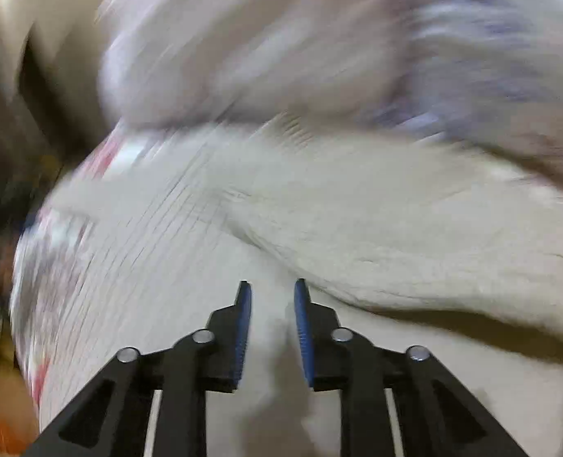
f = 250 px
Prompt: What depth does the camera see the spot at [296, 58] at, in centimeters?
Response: 20 centimeters

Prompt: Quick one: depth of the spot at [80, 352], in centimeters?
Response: 16 centimeters

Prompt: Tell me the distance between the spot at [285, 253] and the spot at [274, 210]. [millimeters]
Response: 44 millimeters

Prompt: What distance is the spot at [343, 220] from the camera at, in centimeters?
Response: 19 centimeters

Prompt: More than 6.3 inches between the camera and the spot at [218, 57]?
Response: Yes

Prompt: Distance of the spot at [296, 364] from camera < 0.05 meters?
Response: No

